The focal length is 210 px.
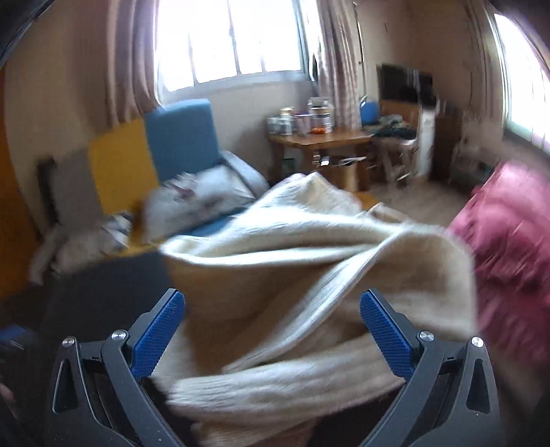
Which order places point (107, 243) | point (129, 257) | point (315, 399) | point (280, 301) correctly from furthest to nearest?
point (107, 243)
point (129, 257)
point (280, 301)
point (315, 399)

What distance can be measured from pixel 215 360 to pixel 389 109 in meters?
2.099

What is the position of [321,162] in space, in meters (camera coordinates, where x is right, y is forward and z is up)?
(0.286, 1.145, 0.388)

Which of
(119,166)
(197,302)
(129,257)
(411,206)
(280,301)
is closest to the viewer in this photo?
(280,301)

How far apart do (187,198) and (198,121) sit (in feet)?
1.501

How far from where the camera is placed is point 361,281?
0.189m

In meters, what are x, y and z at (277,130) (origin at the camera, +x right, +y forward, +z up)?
(0.039, 1.278, 0.651)

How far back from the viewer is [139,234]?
35.15 inches

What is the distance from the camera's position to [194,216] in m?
0.877

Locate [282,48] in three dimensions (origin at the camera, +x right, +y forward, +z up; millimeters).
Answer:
(87, 1169, 1377)

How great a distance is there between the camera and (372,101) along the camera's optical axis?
141.5 centimetres

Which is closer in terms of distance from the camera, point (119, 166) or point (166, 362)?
point (166, 362)

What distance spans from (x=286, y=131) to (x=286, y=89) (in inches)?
15.87

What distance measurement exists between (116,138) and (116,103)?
264 millimetres

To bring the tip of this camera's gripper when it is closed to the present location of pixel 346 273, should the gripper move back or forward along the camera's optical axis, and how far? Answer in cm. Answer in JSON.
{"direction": "forward", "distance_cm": 4.3}

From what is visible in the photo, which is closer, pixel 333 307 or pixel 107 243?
pixel 333 307

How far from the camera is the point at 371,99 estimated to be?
1407 millimetres

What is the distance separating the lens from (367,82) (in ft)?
4.702

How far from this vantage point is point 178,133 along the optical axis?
0.966 meters

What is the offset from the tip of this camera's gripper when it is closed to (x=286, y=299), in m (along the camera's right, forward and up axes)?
(0.015, 0.084, -0.036)

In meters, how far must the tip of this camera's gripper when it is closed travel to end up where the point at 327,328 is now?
0.090

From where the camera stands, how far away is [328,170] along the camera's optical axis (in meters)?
1.135

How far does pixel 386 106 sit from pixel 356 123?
0.572 meters

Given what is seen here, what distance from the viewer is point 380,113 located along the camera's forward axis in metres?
1.524

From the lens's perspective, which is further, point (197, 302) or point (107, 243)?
point (107, 243)

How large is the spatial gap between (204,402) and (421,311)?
224 mm

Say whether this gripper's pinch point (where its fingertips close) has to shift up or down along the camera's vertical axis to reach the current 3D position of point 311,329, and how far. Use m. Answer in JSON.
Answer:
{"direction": "down", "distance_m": 0.048}
